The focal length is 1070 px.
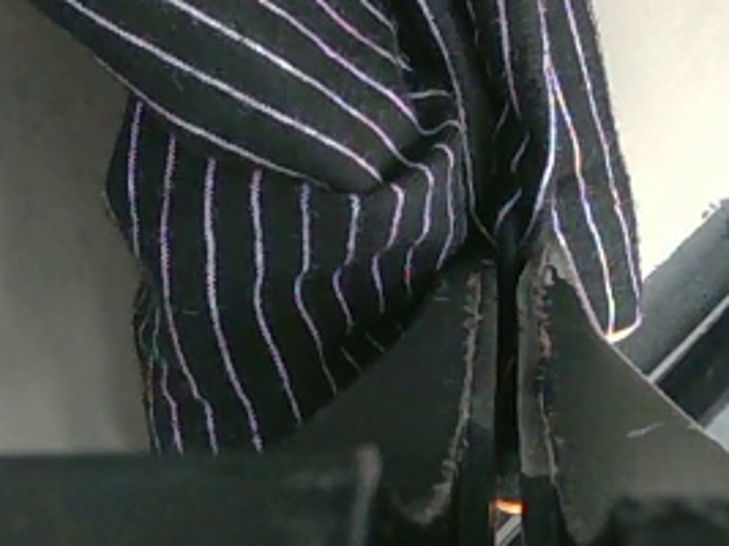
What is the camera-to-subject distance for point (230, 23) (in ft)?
0.37

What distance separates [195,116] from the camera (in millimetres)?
116

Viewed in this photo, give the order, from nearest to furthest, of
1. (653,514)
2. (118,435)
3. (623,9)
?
(653,514) → (118,435) → (623,9)

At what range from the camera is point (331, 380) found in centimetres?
12.9

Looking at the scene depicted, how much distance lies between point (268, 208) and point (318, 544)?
8.7 centimetres

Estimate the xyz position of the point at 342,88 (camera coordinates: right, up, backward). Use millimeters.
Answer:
(-2, 21, -120)

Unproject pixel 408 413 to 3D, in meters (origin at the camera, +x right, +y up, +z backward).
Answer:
(0.004, -0.011, -0.091)

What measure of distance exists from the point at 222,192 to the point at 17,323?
3.3cm

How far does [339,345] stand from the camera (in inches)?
5.03

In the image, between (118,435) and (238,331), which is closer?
(238,331)

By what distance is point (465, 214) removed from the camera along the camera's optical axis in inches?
5.33

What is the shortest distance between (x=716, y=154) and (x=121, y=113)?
0.12 m

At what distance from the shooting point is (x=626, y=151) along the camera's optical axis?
0.611ft

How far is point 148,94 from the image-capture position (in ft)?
0.38

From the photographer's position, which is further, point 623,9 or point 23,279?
point 623,9

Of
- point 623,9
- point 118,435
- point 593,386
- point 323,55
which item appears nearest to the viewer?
point 593,386

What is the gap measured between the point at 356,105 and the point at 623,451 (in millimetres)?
56

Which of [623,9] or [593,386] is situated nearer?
[593,386]

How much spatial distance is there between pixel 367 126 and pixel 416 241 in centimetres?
1.5

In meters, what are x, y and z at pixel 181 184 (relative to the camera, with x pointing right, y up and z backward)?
(-0.020, 0.010, -0.122)

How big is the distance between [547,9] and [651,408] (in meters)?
0.07

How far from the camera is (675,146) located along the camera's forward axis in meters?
0.19

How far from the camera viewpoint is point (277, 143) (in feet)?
0.39
